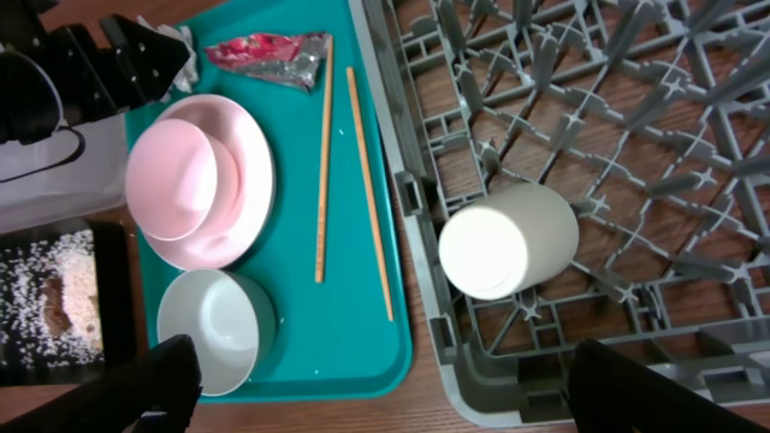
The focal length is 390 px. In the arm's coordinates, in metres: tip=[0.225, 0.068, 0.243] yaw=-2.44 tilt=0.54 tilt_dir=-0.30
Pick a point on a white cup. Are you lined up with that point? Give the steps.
White cup: pixel (509, 238)
Spot straight below the gripper: (456, 278)
Error right in the image ≈ 0.030 m
Error up in the image ≈ 0.025 m
Image right, in the arm's axes = (cos(yaw), sin(yaw)) = (cos(-2.44), sin(-2.44)) = (-0.764, -0.645)
Image up, in the arm's axes = (-sin(yaw), cos(yaw)) = (0.645, -0.764)
Move = error right × image right + error up × image up = 0.030 × (-0.764, -0.645) + 0.025 × (0.645, -0.764) = (-0.007, -0.038) m
Target = tip + move = (0.225, 0.068) + (-0.007, -0.038) = (0.218, 0.030) m
Length of the move = √((-0.007)² + (-0.038)²) = 0.039 m
Lined up (within 0.02 m)? 0.039 ≥ 0.02, so no
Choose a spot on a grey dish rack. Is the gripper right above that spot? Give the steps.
Grey dish rack: pixel (546, 47)
Spot straight below the gripper: (456, 278)
Error right in the image ≈ 0.052 m
Error up in the image ≈ 0.141 m
Image right, in the arm's axes = (cos(yaw), sin(yaw)) = (cos(-2.44), sin(-2.44)) = (-0.764, -0.645)
Image up, in the arm's axes = (-sin(yaw), cos(yaw)) = (0.645, -0.764)
Move = error right × image right + error up × image up = 0.052 × (-0.764, -0.645) + 0.141 × (0.645, -0.764) = (0.051, -0.141) m
Target = tip + move = (0.225, 0.068) + (0.051, -0.141) = (0.276, -0.073) m
Length of the move = √(0.051² + (-0.141)²) = 0.150 m
Lined up (within 0.02 m)? 0.150 ≥ 0.02, so no
